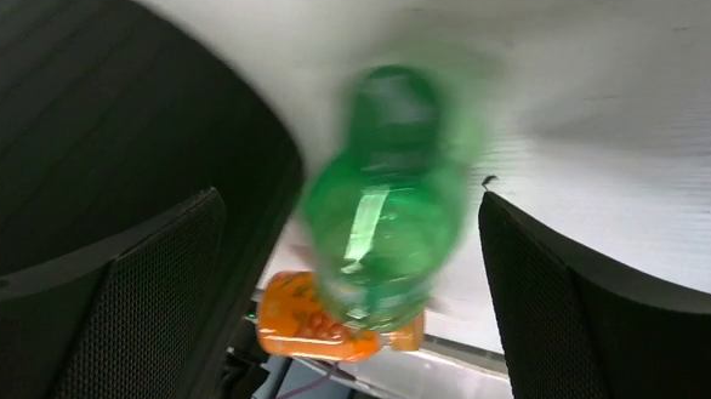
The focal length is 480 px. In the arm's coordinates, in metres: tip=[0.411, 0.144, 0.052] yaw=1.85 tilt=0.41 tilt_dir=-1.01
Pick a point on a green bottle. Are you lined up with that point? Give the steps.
Green bottle: pixel (385, 206)
Spot straight below the gripper: (363, 169)
Error right in the picture ≈ 0.011 m
Error up in the picture ≈ -0.004 m
Picture right, in the arm's axes = (cos(yaw), sin(yaw)) = (cos(1.85), sin(1.85)) = (-0.276, 0.961)
Picture up, in the arm's axes = (-sin(yaw), cos(yaw)) = (-0.961, -0.276)
Move = error right × picture right + error up × picture up = 0.011 × (-0.276, 0.961) + (-0.004) × (-0.961, -0.276) = (0.001, 0.012) m
New position = tip + move = (0.411, 0.144) + (0.001, 0.012) = (0.412, 0.156) m
Distance to move = √(0.001² + 0.012²) = 0.012 m
Lined up (within 0.02 m)? 0.012 < 0.02, so yes
